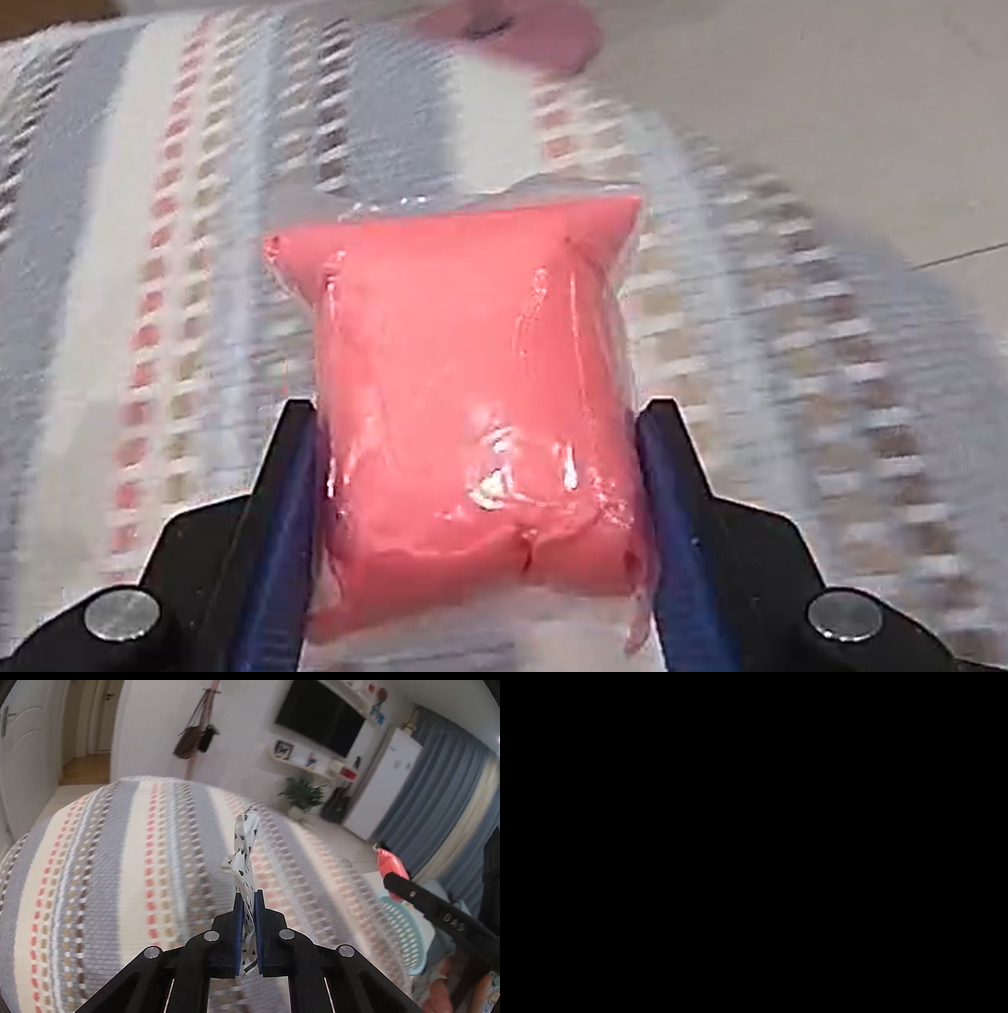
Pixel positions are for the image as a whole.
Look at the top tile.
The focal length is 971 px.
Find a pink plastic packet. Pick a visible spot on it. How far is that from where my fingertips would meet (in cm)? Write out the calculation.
Where the fingertips would meet: pixel (496, 466), depth ≈ 12.9 cm
Pink plastic packet: pixel (474, 390), depth ≈ 11.0 cm
Forward = object depth - fingertip depth = 11.0 - 12.9 = -1.9 cm
Right of the fingertips ≈ -0.3 cm
Down from the fingertips ≈ -1.4 cm
Total distance = √(forward² + right² + down²) = √((-1.9)² + (-0.3)² + (-1.4)²) = 2.4 cm
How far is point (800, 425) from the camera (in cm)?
20.0
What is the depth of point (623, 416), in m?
0.110
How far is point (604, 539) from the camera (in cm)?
9.9
